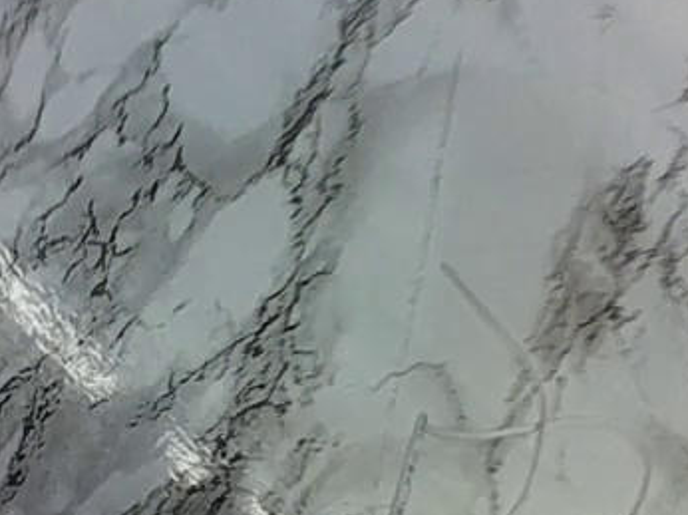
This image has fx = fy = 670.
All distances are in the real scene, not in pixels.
[request] Please give distance of pixel (x=255, y=341) from pixel (x=22, y=295).
[reply] Estimated: 6.4 centimeters.
[request] is the camera less than 11 centimeters away from pixel (x=255, y=341)
Yes or no?
[reply] No.
[request] Can you tell how far pixel (x=456, y=219) is from the camera?
[reply] The camera is 20.7 centimeters from pixel (x=456, y=219).
[request] Which would the camera see as farther away: pixel (x=247, y=136) or pixel (x=623, y=179)?
[reply] Pixel (x=623, y=179).
[request] how far away is pixel (x=243, y=217) from the camera in this shot
[reply] 18.6 centimeters from the camera.
